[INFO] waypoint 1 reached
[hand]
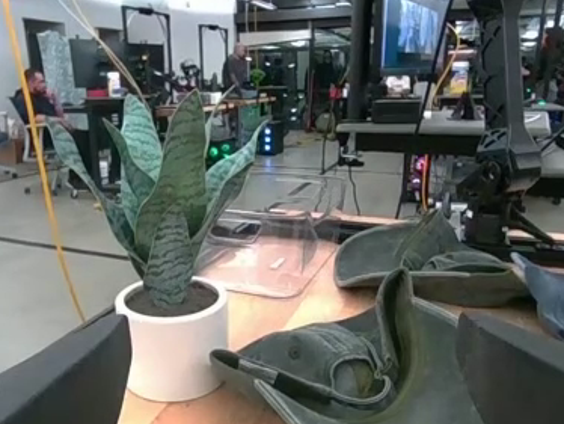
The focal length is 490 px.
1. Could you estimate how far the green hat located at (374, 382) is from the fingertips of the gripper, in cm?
30.3 cm
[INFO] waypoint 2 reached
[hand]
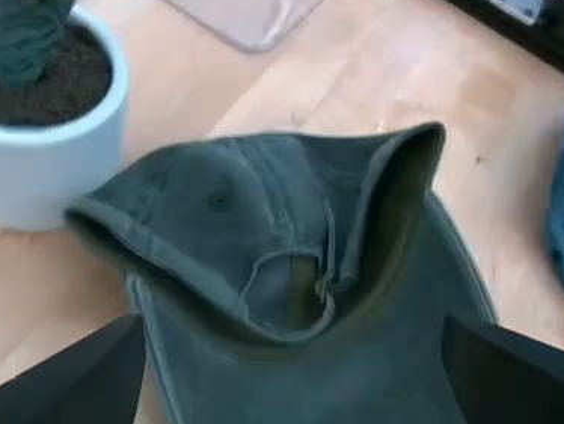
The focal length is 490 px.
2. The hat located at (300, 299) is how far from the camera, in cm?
25.7 cm
